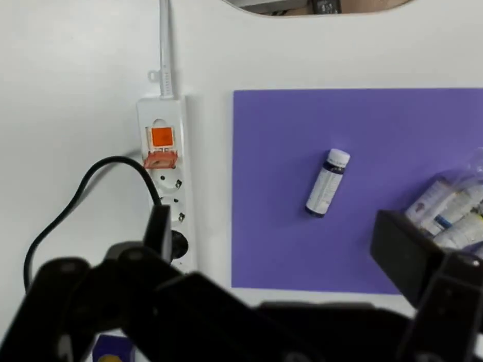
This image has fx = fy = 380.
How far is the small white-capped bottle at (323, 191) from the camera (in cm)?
42.9
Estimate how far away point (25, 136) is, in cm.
45.5
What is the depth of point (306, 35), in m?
0.39
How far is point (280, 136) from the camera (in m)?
0.43
